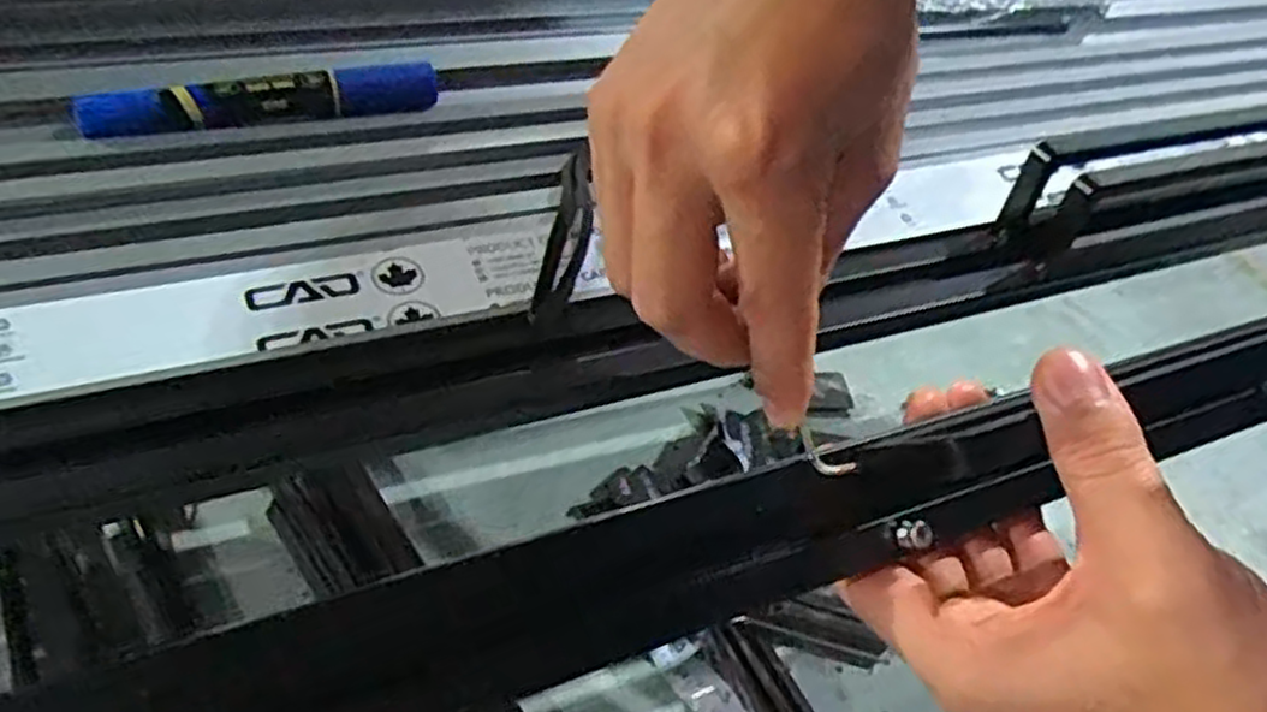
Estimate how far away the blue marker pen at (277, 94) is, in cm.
37.6
